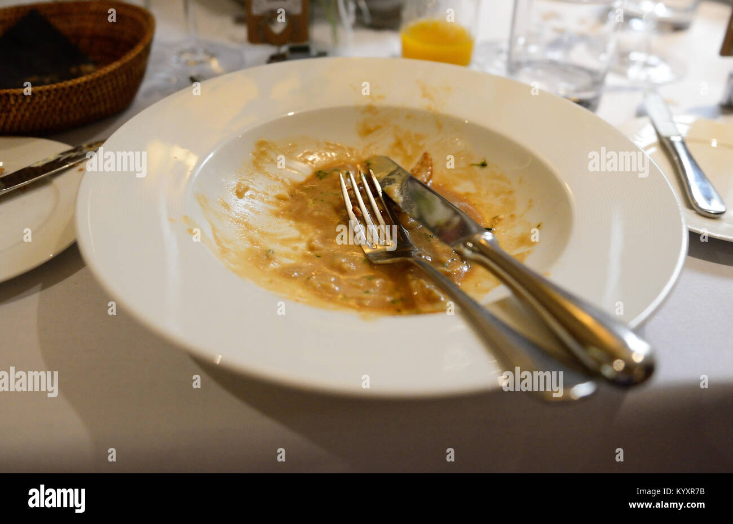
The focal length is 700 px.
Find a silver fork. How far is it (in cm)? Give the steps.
Location: (468, 306)
Edges: (339, 177), (576, 399)
Size in the image = √((576 − 339)² + (399 − 177)²) = 325 px
True size ≈ 14.4 cm
Depth = focal length × true size / size in the image = 700 × 14.4 / 325 = 31.0 cm
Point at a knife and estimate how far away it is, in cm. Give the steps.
Location: (522, 282)
Edges: (366, 160), (648, 376)
Size in the image = √((648 − 366)² + (376 − 160)²) = 355 px
True size ≈ 15.3 cm
Depth = focal length × true size / size in the image = 700 × 15.3 / 355 = 30.2 cm
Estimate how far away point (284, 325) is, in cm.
30.5
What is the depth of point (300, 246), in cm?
41.6
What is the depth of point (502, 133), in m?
0.458
